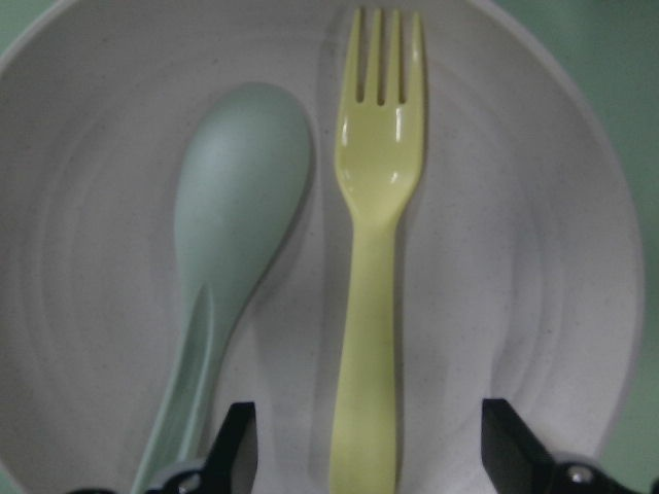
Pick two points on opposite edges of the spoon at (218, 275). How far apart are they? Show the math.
True size ≈ 13.3 cm
Opposite edges: (171, 464), (266, 84)
Size in pixels = sqrt((266 - 171)^2 + (464 - 84)^2) = 392 px
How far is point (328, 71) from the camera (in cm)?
14.0
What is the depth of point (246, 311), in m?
0.158
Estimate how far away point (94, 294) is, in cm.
15.8
